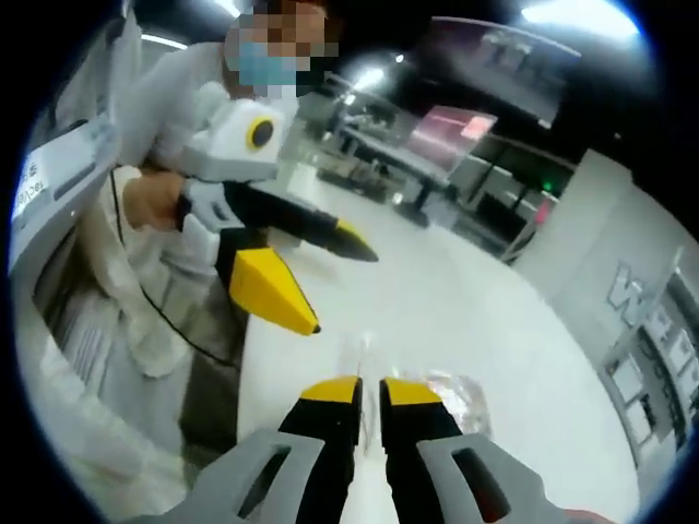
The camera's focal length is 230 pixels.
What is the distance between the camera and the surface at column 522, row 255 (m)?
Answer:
2.532
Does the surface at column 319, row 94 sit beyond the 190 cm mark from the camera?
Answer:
Yes.
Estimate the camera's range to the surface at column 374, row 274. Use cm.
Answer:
26.9
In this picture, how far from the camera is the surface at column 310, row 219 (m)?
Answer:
0.201
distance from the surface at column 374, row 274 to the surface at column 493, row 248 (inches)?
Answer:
111.8
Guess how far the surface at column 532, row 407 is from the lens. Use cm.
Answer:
20.5
